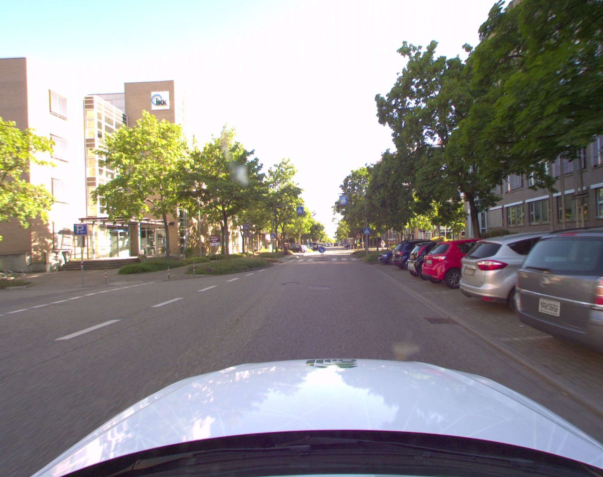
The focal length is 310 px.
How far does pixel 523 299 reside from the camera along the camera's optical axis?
413cm

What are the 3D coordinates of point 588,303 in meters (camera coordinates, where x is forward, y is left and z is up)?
(3.11, -3.12, -0.70)

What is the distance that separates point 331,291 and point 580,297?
23.3ft

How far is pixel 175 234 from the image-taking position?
35.1m

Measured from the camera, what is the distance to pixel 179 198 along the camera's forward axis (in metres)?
22.0

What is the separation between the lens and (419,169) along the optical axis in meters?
15.2

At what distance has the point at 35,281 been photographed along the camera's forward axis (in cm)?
1963

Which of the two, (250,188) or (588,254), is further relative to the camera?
(250,188)

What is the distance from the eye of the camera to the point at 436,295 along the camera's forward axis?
8.32 metres

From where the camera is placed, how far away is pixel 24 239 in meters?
26.1

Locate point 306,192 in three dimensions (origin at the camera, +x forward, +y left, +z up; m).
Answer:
(42.94, -0.87, 6.29)

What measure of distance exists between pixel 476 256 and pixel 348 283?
586cm

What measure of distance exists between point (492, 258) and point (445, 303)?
1796 millimetres

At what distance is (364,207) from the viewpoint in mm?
29544

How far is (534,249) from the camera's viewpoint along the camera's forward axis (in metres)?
4.06

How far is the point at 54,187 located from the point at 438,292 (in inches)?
1258

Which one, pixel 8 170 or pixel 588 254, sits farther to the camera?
pixel 8 170

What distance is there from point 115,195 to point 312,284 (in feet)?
60.1

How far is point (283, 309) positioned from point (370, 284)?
15.8 feet

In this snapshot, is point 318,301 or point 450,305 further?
point 318,301

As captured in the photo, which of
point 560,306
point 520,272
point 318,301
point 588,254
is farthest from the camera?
point 318,301

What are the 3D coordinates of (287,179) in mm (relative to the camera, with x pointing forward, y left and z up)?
(40333, 1633, 7499)

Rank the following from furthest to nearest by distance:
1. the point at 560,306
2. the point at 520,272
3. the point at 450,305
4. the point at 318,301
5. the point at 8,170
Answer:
1. the point at 8,170
2. the point at 318,301
3. the point at 450,305
4. the point at 520,272
5. the point at 560,306
